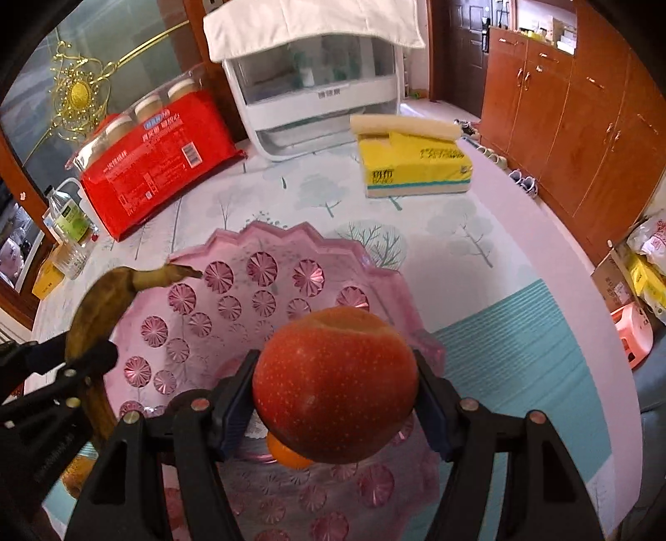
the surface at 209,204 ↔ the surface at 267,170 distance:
107 mm.
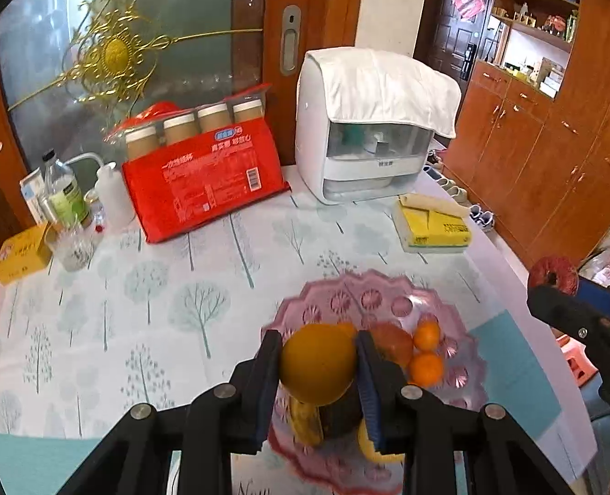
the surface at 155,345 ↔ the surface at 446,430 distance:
389 mm.
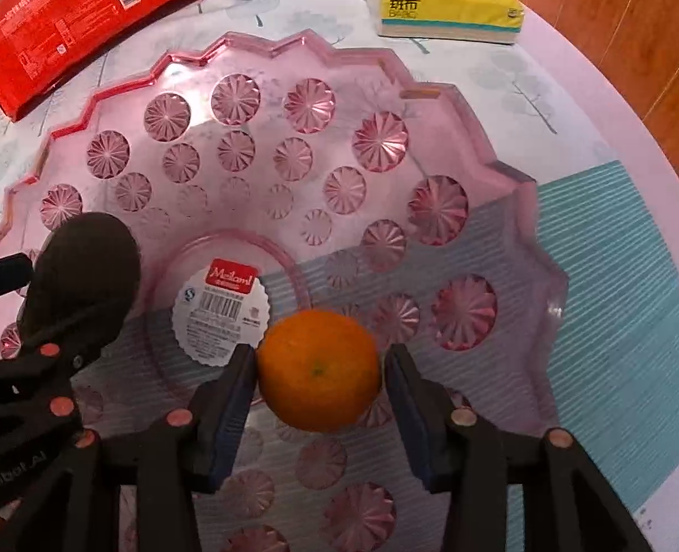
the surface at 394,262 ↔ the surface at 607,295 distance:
144 mm.
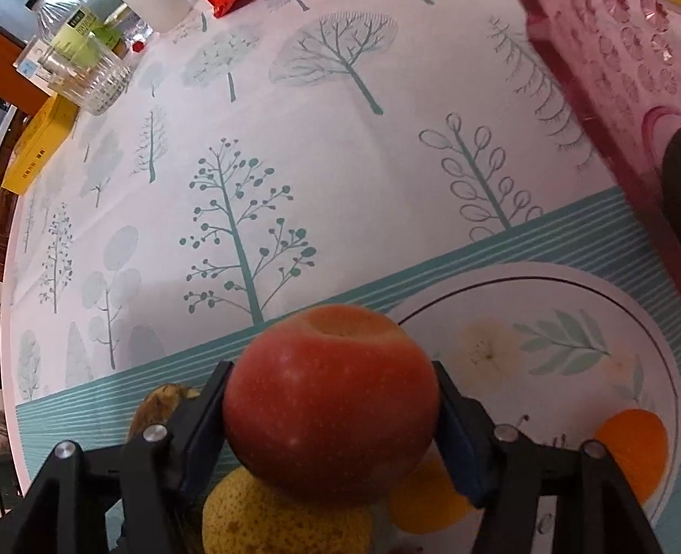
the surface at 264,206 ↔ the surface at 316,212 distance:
32 mm.
